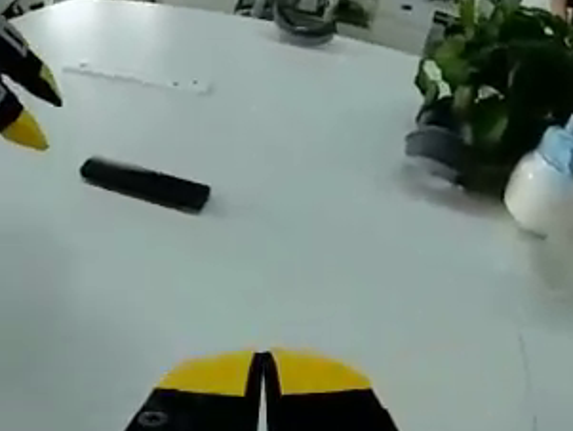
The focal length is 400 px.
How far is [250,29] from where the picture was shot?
3.213 ft

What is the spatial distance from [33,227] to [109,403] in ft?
0.675

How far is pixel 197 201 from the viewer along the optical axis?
16.12 inches

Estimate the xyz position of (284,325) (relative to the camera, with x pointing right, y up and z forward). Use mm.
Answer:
(-1, -92, 326)

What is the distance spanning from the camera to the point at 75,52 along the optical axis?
0.706 meters

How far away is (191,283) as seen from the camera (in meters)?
0.343

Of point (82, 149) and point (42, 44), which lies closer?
point (82, 149)

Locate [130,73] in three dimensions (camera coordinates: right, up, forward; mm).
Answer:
(-283, 253, 654)

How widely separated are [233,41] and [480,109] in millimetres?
619

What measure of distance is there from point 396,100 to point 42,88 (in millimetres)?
641

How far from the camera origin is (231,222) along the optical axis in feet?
1.350

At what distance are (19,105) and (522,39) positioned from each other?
23.36 inches

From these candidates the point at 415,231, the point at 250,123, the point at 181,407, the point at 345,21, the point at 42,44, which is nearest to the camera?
the point at 181,407

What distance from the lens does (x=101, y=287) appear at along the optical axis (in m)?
0.318

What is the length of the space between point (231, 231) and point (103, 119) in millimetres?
285

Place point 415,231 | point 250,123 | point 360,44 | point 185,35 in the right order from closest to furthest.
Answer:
point 415,231, point 250,123, point 185,35, point 360,44

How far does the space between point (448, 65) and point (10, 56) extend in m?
0.580

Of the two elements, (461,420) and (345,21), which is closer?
(461,420)

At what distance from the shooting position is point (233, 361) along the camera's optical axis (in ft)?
0.350

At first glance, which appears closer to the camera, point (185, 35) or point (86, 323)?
point (86, 323)

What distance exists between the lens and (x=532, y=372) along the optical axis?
31.1cm

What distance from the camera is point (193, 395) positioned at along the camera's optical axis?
0.090 m

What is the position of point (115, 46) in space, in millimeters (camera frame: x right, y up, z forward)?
(-373, 361, 759)
